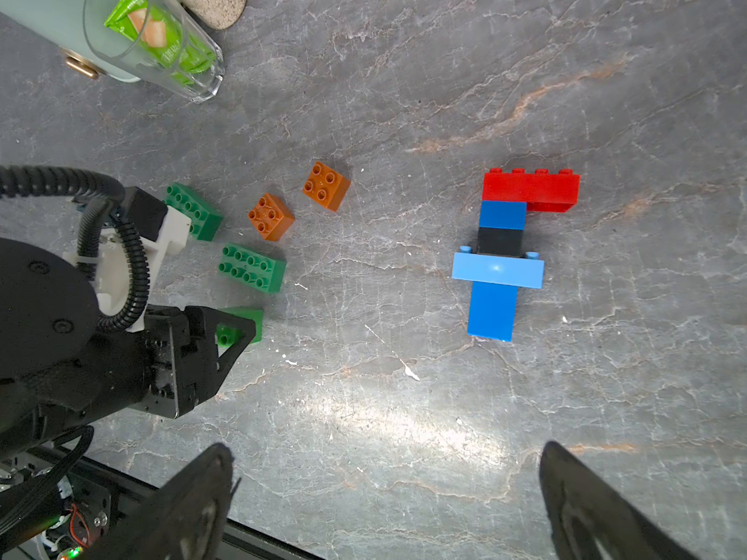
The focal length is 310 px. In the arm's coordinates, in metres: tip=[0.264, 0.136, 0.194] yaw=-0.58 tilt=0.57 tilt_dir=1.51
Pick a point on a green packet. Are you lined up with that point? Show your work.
Green packet: pixel (197, 57)
Where the gripper would land: (453, 348)
Error right in the picture ≈ -0.256 m
Error up in the picture ≈ 0.268 m
Picture right, in the arm's axes = (cos(yaw), sin(yaw)) = (cos(-0.58), sin(-0.58)) = (0.836, -0.548)
Picture up, in the arm's axes = (-sin(yaw), cos(yaw)) = (0.548, 0.836)
Move = error right · picture right + error up · picture up = -0.256 · (0.836, -0.548) + 0.268 · (0.548, 0.836) = (-0.067, 0.364) m
New position = tip + move = (0.264, 0.136) + (-0.067, 0.364) = (0.197, 0.500) m
Length of the move = √((-0.067)² + 0.364²) = 0.370 m
Lined up (within 0.02 m)? 0.370 ≥ 0.02, so no
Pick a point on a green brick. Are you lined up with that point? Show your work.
Green brick: pixel (181, 199)
Where the gripper would land: (453, 348)
Error right in the picture ≈ -0.284 m
Error up in the picture ≈ 0.134 m
Picture right, in the arm's axes = (cos(yaw), sin(yaw)) = (cos(-0.58), sin(-0.58)) = (0.836, -0.548)
Picture up, in the arm's axes = (-sin(yaw), cos(yaw)) = (0.548, 0.836)
Move = error right · picture right + error up · picture up = -0.284 · (0.836, -0.548) + 0.134 · (0.548, 0.836) = (-0.164, 0.268) m
New position = tip + move = (0.264, 0.136) + (-0.164, 0.268) = (0.100, 0.404) m
Length of the move = √((-0.164)² + 0.268²) = 0.314 m
Lined up (within 0.02 m)? 0.314 ≥ 0.02, so no
